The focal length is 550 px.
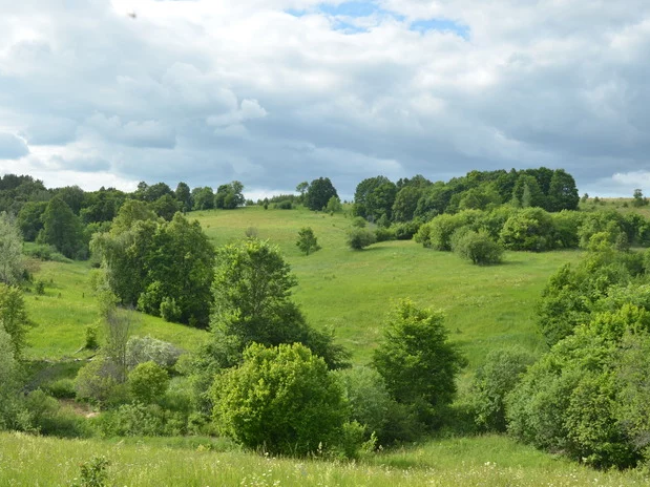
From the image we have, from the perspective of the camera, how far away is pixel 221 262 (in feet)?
121

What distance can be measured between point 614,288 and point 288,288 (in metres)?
26.4

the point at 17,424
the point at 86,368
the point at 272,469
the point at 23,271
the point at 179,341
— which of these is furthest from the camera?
the point at 23,271

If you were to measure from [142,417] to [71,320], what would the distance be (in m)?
22.0

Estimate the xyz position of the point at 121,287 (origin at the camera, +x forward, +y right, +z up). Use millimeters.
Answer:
(58972, -21652, -4641)

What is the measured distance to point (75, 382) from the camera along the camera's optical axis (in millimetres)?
34192

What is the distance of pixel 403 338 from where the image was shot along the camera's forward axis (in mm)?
36116

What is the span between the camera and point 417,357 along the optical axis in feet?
114

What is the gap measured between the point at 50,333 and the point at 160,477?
42817 mm

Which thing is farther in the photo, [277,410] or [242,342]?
[242,342]

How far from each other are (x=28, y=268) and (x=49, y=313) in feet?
77.7

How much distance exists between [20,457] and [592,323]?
117 ft

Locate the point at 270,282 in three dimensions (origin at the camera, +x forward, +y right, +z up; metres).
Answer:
(35.02, -3.46, -2.50)

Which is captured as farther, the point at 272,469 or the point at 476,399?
the point at 476,399

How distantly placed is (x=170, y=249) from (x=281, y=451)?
4302 centimetres

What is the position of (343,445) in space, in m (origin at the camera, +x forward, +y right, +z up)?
(21.72, 0.75, -7.97)

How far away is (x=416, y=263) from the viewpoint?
7963cm

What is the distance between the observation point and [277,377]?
22.1 m

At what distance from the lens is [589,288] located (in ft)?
152

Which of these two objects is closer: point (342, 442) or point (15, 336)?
point (342, 442)

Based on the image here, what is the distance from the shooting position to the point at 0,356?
2920cm

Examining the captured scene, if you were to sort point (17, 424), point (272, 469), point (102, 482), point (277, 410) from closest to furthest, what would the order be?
point (102, 482) < point (272, 469) < point (277, 410) < point (17, 424)

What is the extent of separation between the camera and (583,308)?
4551 centimetres
